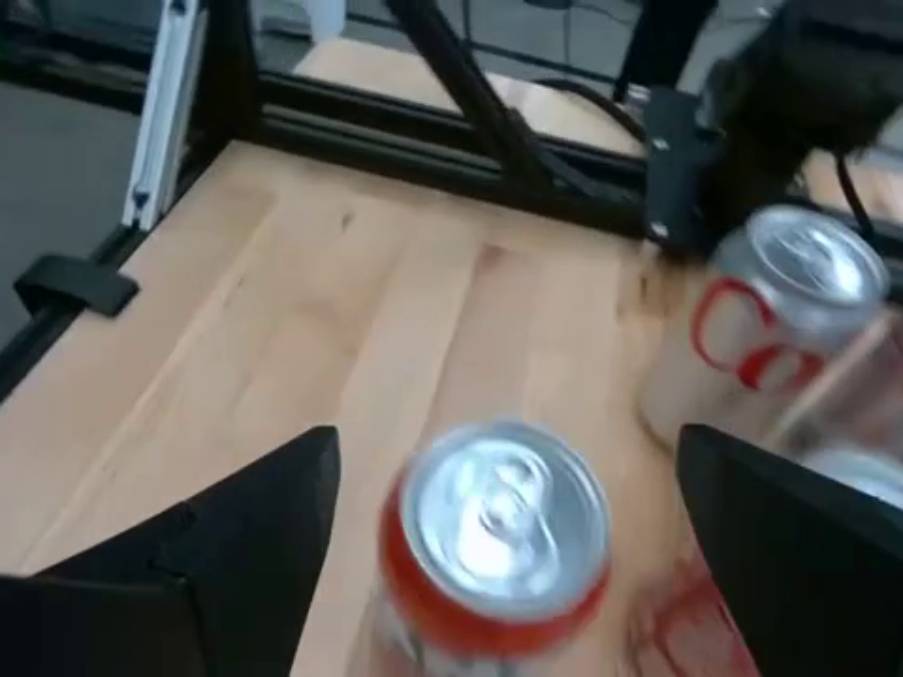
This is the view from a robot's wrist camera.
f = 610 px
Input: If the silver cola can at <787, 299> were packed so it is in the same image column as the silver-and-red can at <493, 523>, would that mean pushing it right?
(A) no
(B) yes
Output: (A)
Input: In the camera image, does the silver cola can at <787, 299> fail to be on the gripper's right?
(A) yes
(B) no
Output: (B)
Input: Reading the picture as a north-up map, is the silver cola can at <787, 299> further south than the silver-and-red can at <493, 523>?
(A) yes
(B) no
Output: (B)
